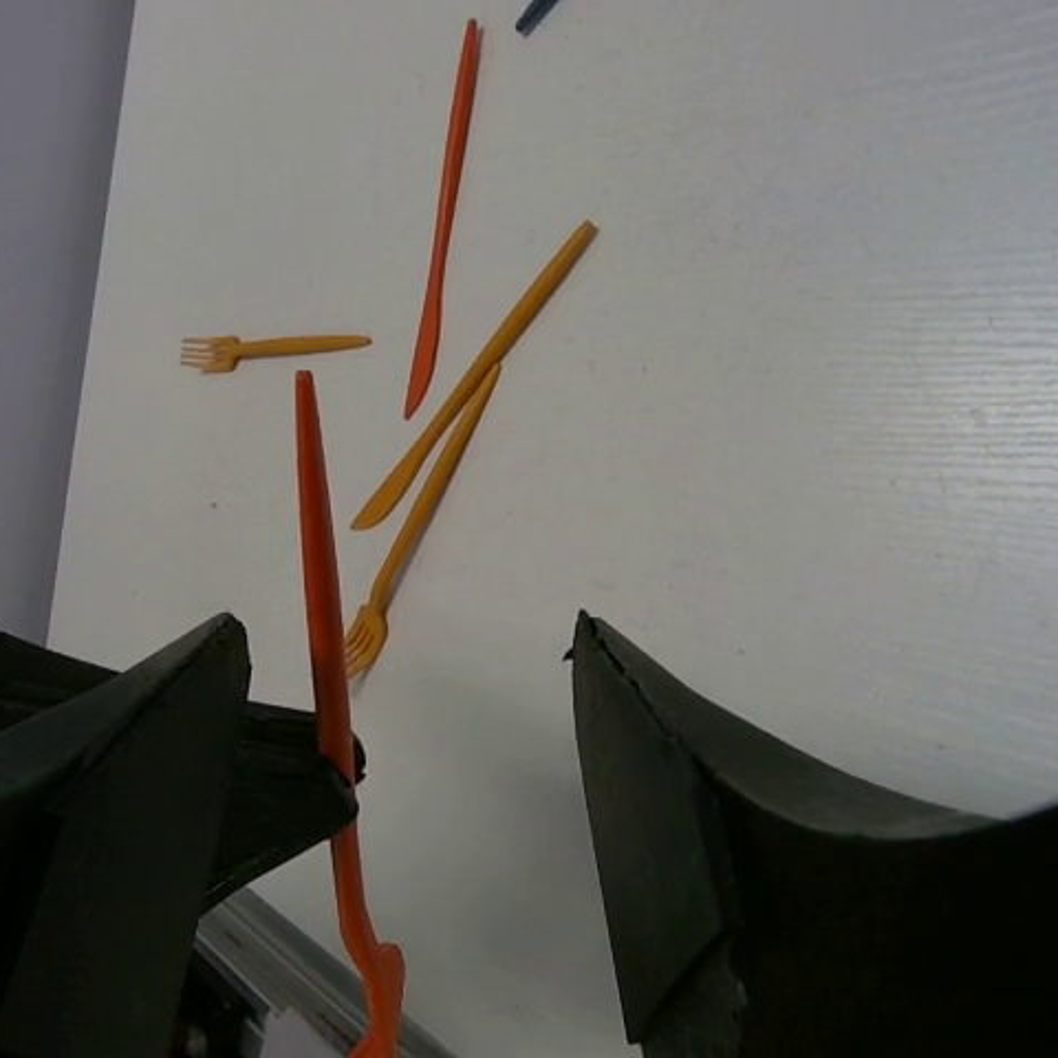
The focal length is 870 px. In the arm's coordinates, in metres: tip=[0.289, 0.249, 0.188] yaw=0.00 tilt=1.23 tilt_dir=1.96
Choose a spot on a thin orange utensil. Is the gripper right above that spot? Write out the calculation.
Thin orange utensil: at (428, 340)
Where the gripper would land: (832, 667)
Error right in the image ≈ -0.177 m
Error up in the image ≈ 0.157 m
Image right, in the arm's axes = (cos(yaw), sin(yaw)) = (cos(0.00), sin(0.00)) = (1.000, 0.000)
Image up, in the arm's axes = (-sin(yaw), cos(yaw)) = (0.000, 1.000)
Move = error right · image right + error up · image up = -0.177 · (1.000, 0.000) + 0.157 · (0.000, 1.000) = (-0.177, 0.157) m
New position = tip + move = (0.289, 0.249) + (-0.177, 0.157) = (0.112, 0.406) m
Distance to move = √((-0.177)² + 0.157²) = 0.237 m
Lined up (within 0.02 m)? 0.237 ≥ 0.02, so no
